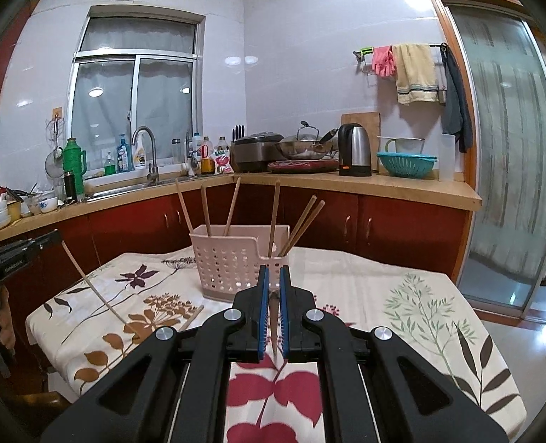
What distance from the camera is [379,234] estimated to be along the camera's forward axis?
673 millimetres

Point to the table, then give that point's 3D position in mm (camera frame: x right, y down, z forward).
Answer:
(398, 308), at (243, 170, 350)

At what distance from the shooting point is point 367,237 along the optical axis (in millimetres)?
704

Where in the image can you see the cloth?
(210, 310)

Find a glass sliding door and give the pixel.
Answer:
(503, 149)

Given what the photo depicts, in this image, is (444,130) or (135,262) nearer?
(135,262)

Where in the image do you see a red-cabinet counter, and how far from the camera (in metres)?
[381, 188], 0.621 metres

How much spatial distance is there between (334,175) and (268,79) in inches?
45.63

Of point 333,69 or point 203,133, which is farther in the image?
point 203,133

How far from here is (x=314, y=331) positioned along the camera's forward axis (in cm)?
6.9

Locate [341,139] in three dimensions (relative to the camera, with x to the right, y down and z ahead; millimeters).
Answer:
(282, -337, 823)

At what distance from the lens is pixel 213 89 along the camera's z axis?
4.998ft

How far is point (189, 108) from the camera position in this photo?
158.1 cm

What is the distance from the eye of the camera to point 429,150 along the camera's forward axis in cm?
88.3

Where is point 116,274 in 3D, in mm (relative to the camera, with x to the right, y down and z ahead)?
(-458, 158, 505)

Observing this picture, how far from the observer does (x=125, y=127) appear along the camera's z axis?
123.8 centimetres

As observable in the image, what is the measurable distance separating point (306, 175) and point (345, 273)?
20.89 inches

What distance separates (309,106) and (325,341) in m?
1.537

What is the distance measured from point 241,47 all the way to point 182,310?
2.193 meters

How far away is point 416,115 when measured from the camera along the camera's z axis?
0.875m

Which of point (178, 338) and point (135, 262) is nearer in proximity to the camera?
point (178, 338)
